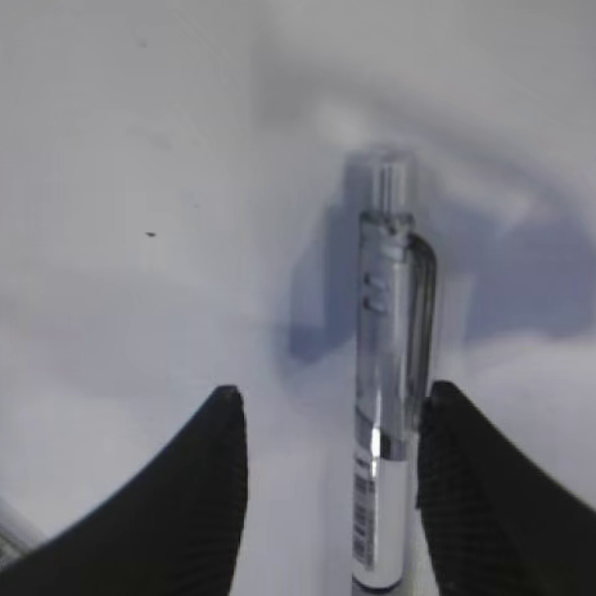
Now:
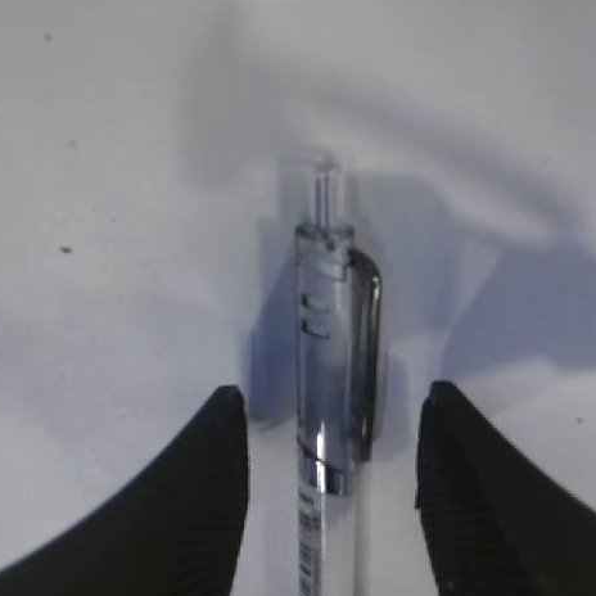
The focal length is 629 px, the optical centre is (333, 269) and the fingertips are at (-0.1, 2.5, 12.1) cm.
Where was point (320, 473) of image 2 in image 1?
[375, 439]
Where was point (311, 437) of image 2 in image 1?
[369, 405]
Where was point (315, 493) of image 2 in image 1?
[371, 458]
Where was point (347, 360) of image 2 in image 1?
[404, 334]
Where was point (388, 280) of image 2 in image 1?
[443, 262]
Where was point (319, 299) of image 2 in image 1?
[380, 279]
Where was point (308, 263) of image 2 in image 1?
[371, 246]
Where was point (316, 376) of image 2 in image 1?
[375, 348]
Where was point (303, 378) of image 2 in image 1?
[363, 351]
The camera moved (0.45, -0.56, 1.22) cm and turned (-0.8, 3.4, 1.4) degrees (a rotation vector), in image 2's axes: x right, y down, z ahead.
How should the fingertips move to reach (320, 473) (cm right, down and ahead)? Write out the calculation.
Match in image 1: (375, 439)
Lens distortion: small
Without the rotation = (375, 439) rotated by (0.8, -3.4, -1.4) degrees = (342, 429)
Shift in y = 429 - 473 = -44 px
Pixels from centre = 429 - 269 = 160 px
Depth = (focal length * move down - pixels from centre * move ahead) / shift = (629 * (-0.56) - 160 * 1.22) / (-44) = (-352.24 - 195.2) / (-44) = -547.44 / (-44) = 12.4 cm
Right of the camera = (x - centre x) * depth / focal length = (320 - 333) * 12.4 / 629 = -0.3 cm
Down from the camera = (y - centre y) * depth / focal length = (473 - 269) * 12.4 / 629 = 4.0 cm
Offset = (right, down, depth) - fingertips = (-0.3, 4.0, 12.4) - (-0.1, 2.5, 12.1) = (-0.2, 1.5, 0.3) cm
If I closed now, would that point be between the fingertips? maybe
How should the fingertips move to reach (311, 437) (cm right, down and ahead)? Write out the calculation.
Match in image 1: (369, 405)
Lens distortion: small
Without the rotation = (369, 405) rotated by (0.8, -3.4, -1.4) degrees = (335, 395)
Shift in y = 395 - 437 = -42 px
Pixels from centre = 395 - 269 = 126 px
Depth = (focal length * move down - pixels from centre * move ahead) / shift = (629 * (-0.56) - 126 * 1.22) / (-42) = (-352.24 - 153.72) / (-42) = -505.96 / (-42) = 12.0 cm
Right of the camera = (x - centre x) * depth / focal length = (311 - 333) * 12.0 / 629 = -0.4 cm
Down from the camera = (y - centre y) * depth / focal length = (437 - 269) * 12.0 / 629 = 3.2 cm
Offset = (right, down, depth) - fingertips = (-0.4, 3.2, 12.0) - (-0.1, 2.5, 12.1) = (-0.3, 0.7, -0.1) cm
If I closed now, would that point be between the fingertips? yes
